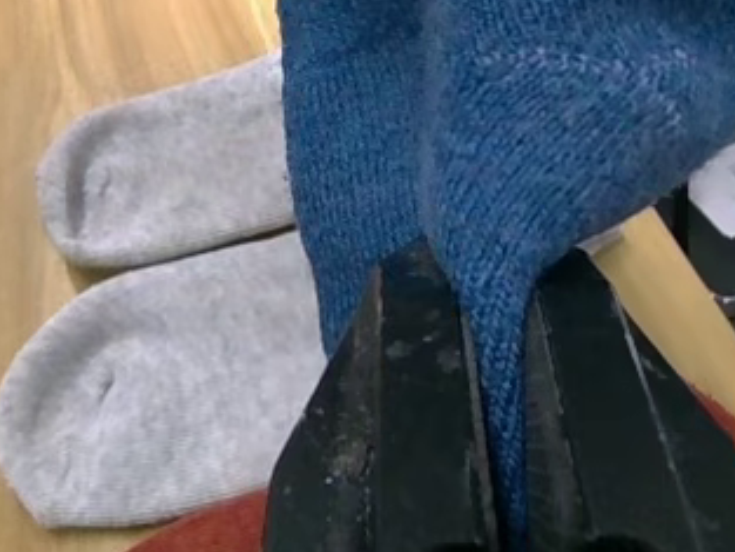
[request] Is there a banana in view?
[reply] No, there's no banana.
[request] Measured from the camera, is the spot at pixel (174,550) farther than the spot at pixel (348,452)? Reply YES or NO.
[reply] YES
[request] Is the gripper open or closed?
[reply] The gripper is closed on what it's holding.
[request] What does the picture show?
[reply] A black gripper pinches a blue knitted item, likely a sock, with two grey socks lying beside it on a wood-look surface.
